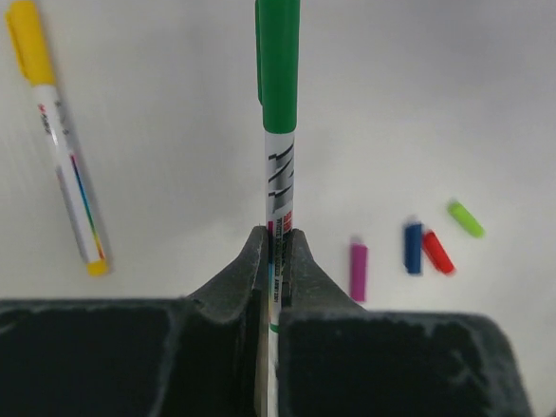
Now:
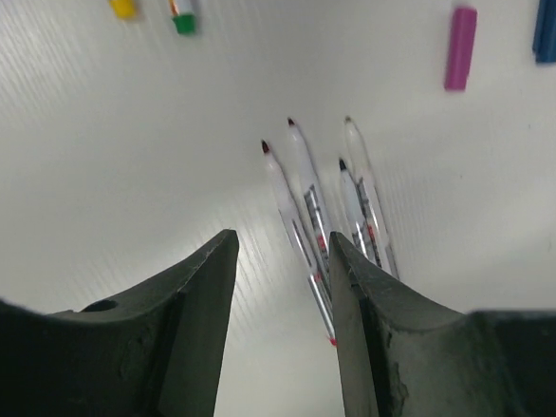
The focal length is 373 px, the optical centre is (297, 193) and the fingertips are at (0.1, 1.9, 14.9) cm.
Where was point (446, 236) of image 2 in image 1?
out of view
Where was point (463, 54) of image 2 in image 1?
[361, 277]
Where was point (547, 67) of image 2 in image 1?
[415, 276]
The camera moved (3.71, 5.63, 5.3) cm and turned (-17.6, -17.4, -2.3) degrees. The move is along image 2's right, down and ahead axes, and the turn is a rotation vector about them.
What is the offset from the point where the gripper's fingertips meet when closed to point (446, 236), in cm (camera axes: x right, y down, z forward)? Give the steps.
Match in image 1: out of view, so can't triangulate
Estimated depth ≈ 23.2 cm
Right of the camera = (x - centre x) · depth / focal length = (446 - 297) · 23.2 / 373 = 9.3 cm
Down from the camera = (y - centre y) · depth / focal length = (236 - 193) · 23.2 / 373 = 2.7 cm
From the fingertips = (right, down, depth) - fingertips = (9.3, 2.7, 23.2) - (0.1, 1.9, 14.9) = (9.2, 0.8, 8.3) cm
Between the fingers? no
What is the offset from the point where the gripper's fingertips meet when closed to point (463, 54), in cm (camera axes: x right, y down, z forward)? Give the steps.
Match in image 1: (361, 277)
Lens distortion: small
Without the rotation = (361, 277) rotated by (17.6, 17.4, 2.3) degrees = (484, 168)
Disparity in y = 168 - 54 = 114 px
Pixels from centre = 168 - 193 = -25 px
Depth = (focal length · move down - pixels from centre · move ahead) / disparity = (373 · 5.63 - (-25) · 5.3) / 114 = (2099.99 - (-132.5)) / 114 = 2232.49 / 114 = 19.6 cm
Right of the camera = (x - centre x) · depth / focal length = (463 - 297) · 19.6 / 373 = 8.7 cm
Down from the camera = (y - centre y) · depth / focal length = (54 - 193) · 19.6 / 373 = -7.3 cm
From the fingertips = (right, down, depth) - fingertips = (8.7, -7.3, 19.6) - (0.1, 1.9, 14.9) = (8.6, -9.2, 4.7) cm
Between the fingers? no
